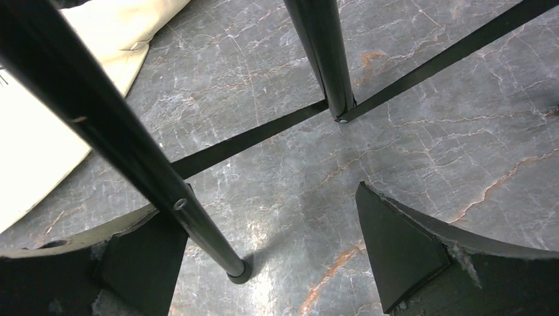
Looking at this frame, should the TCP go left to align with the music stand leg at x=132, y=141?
yes
